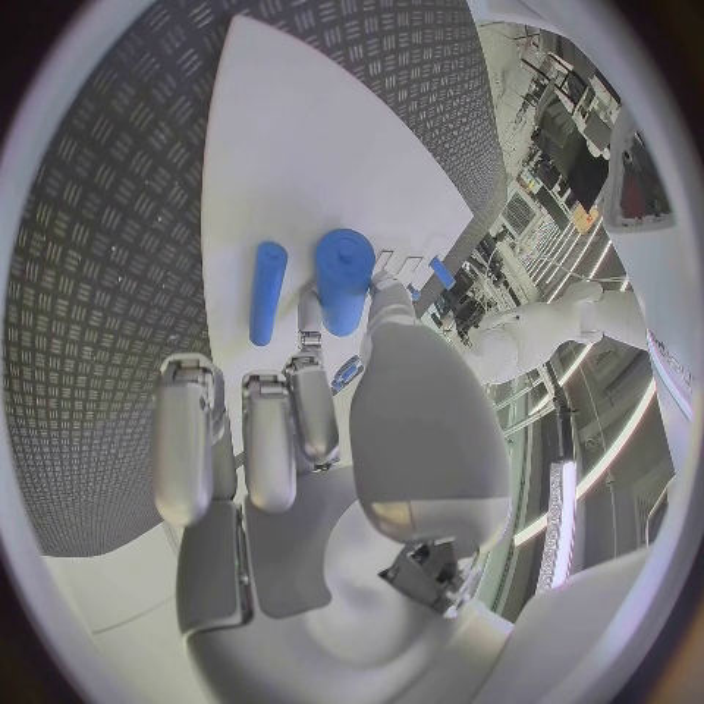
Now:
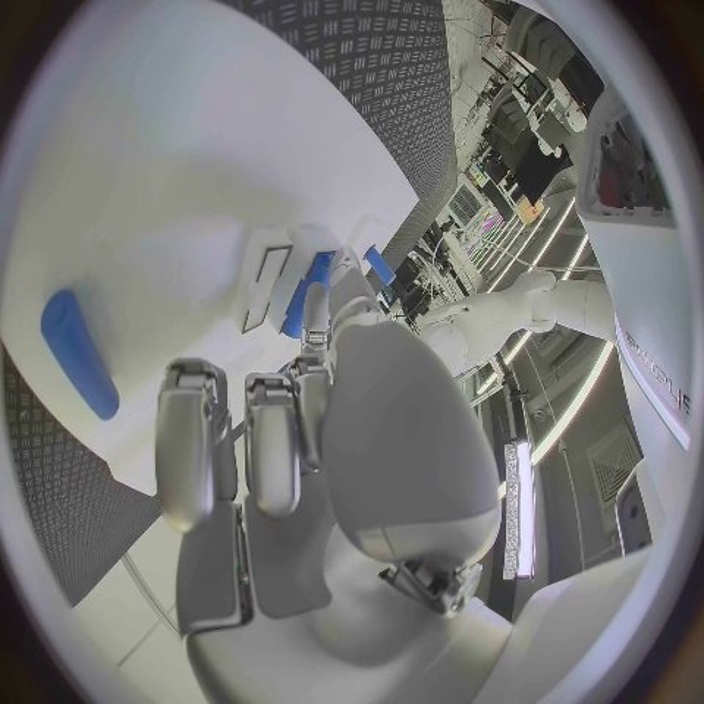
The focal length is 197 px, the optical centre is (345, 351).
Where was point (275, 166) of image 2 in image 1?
[385, 198]
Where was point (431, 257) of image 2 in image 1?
[485, 268]
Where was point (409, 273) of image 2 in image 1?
[463, 285]
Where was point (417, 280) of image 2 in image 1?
[470, 292]
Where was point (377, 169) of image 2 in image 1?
[442, 195]
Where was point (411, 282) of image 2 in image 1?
[464, 294]
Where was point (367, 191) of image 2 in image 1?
[435, 212]
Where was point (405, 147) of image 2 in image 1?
[462, 175]
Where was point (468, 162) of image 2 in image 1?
[519, 167]
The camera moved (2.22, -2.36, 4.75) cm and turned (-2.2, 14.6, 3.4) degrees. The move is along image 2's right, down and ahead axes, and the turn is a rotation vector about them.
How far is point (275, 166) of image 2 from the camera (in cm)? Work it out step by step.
Same point in image 1: (385, 198)
Lens distortion: too large to triangulate
Depth by eye ≈ 6.7 cm
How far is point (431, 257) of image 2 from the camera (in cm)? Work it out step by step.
Same point in image 1: (485, 268)
Lens distortion: too large to triangulate
Depth by eye ≈ 76.5 cm
